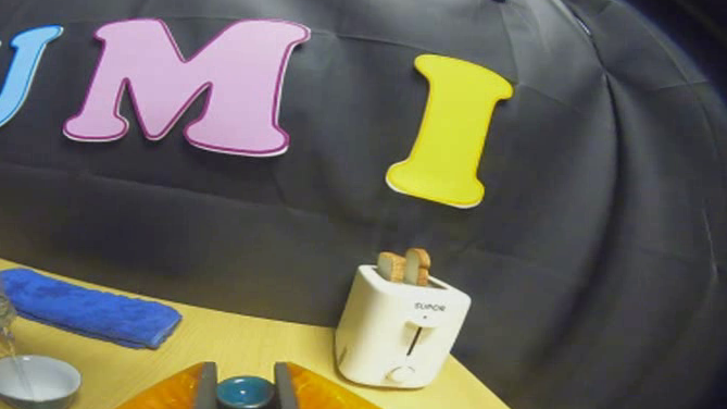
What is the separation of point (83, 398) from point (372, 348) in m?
0.306

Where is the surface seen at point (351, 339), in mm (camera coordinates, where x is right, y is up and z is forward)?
(-6, -180, 365)

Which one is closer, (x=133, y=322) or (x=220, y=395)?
(x=220, y=395)

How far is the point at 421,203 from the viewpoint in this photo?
53.3 cm

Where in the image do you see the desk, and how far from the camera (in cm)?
(199, 347), 33.5 cm

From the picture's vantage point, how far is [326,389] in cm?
10.7

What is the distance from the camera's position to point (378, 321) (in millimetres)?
339

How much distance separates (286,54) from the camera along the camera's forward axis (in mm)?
460

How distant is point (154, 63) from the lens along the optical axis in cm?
40.6

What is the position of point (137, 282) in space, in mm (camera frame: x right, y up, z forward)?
(-373, -143, 441)

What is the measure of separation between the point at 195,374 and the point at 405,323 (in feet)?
0.879

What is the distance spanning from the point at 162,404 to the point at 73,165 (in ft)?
1.764

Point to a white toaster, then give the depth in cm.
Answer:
(403,336), 33.7 cm

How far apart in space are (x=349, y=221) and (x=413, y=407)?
0.319 m

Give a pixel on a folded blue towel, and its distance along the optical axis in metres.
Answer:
[89, 313], 0.292 metres

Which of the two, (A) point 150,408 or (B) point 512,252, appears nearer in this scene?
(A) point 150,408

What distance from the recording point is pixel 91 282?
41.7 cm

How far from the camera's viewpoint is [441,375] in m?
0.419

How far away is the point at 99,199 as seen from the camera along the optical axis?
407 mm

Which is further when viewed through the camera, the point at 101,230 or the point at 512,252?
the point at 512,252
